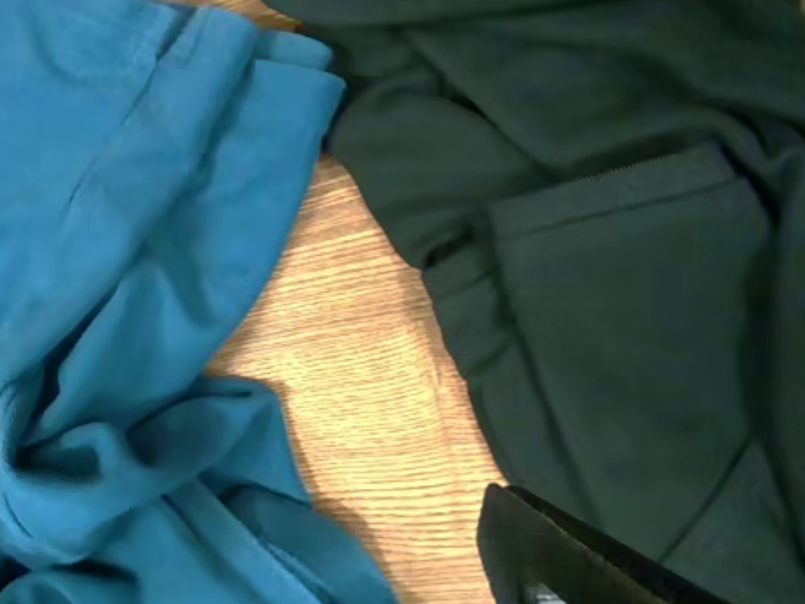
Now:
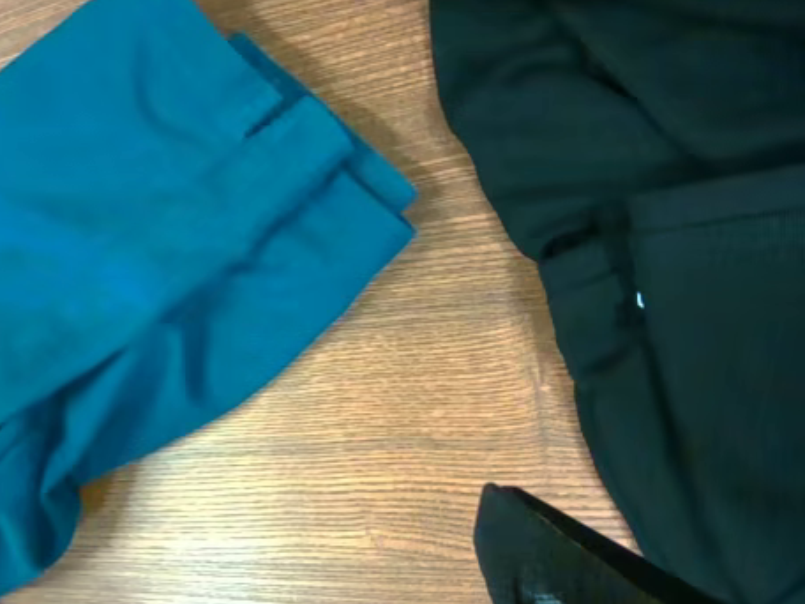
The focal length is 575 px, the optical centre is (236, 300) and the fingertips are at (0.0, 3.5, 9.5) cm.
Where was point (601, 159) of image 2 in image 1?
[464, 172]
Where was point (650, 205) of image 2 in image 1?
[508, 212]
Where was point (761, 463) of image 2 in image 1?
[629, 443]
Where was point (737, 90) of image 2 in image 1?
[570, 104]
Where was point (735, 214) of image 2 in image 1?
[579, 215]
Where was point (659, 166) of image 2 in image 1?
[513, 177]
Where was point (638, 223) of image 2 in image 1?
[500, 229]
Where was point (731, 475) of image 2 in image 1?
[604, 456]
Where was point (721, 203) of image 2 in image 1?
[566, 206]
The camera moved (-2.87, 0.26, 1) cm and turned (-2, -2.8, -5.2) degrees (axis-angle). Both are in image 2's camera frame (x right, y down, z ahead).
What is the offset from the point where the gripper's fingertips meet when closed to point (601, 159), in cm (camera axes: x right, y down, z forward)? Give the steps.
In image 1: (464, 172)
Lens distortion: small
Without the rotation = (464, 172) rotated by (2, 2.8, 5.2) degrees = (511, 171)
Shift in x = 511 − 601 = -90 px
Pixels from centre = 511 − 236 = 275 px
Depth = (focal length × move right − pixels from centre × move ahead) / shift = (575 × (-2.87) − 275 × 1) / (-90) = (-1650.25 − 275) / (-90) = -1925.25 / (-90) = 21.4 cm
Right of the camera ≈ 13.8 cm
Down from the camera ≈ -5.3 cm
From the fingertips = (right, down, depth) − fingertips = (13.8, -5.3, 21.4) − (0.0, 3.5, 9.5) = (13.8, -8.8, 11.9) cm
If I closed now, would that point be between the fingertips? no
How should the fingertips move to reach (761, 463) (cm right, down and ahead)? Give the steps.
In image 1: (629, 443)
Lens distortion: small
Without the rotation = (629, 443) rotated by (2, 2.8, 5.2) degrees = (653, 464)
Shift in x = 653 − 761 = -108 px
Pixels from centre = 653 − 236 = 417 px
Depth = (focal length × move right − pixels from centre × move ahead) / shift = (575 × (-2.87) − 417 × 1) / (-108) = (-1650.25 − 417) / (-108) = -2067.25 / (-108) = 19.1 cm
Right of the camera ≈ 17.7 cm
Down from the camera ≈ 5.5 cm
From the fingertips = (right, down, depth) − fingertips = (17.7, 5.5, 19.1) − (0.0, 3.5, 9.5) = (17.7, 2.0, 9.6) cm
If I closed now, would that point be between the fingertips? no
